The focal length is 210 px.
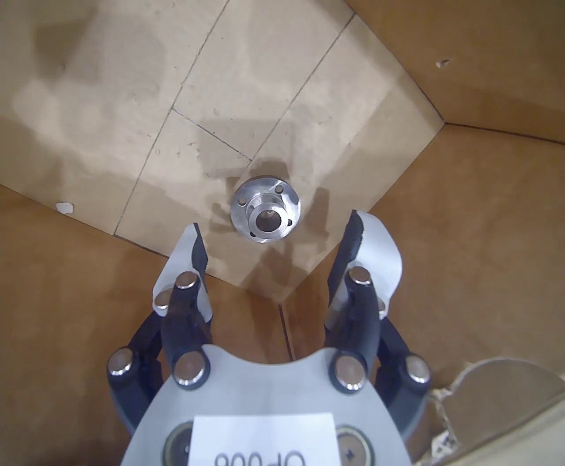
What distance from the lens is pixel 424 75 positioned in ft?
0.407

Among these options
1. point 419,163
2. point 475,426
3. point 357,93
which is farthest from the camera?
point 419,163

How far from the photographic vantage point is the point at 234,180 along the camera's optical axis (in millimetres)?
156

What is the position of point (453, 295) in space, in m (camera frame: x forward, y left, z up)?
(0.104, -0.096, -0.037)

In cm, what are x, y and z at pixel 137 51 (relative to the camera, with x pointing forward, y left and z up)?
(11.3, 7.6, 10.0)

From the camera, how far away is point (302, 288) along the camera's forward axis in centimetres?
20.6

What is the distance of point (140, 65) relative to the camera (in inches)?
4.61

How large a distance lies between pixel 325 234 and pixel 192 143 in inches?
5.06

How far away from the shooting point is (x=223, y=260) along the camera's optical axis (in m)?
0.189

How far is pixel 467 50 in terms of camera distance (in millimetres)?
86

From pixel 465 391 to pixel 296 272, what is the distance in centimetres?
14.1

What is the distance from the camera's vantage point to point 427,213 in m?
0.138

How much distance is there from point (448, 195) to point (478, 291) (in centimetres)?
6.4

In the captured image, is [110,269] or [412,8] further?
[110,269]

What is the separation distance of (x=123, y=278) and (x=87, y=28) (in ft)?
0.496

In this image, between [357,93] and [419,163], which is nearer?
[357,93]

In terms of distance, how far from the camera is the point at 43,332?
0.095m

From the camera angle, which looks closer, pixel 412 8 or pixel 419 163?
pixel 412 8

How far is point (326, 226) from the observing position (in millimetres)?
185

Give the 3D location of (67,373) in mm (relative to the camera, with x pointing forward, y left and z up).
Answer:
(90, 94, -68)

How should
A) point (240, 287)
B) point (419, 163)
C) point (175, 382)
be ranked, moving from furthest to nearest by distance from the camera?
point (240, 287) → point (419, 163) → point (175, 382)

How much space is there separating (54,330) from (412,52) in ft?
0.809

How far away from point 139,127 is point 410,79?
185 mm
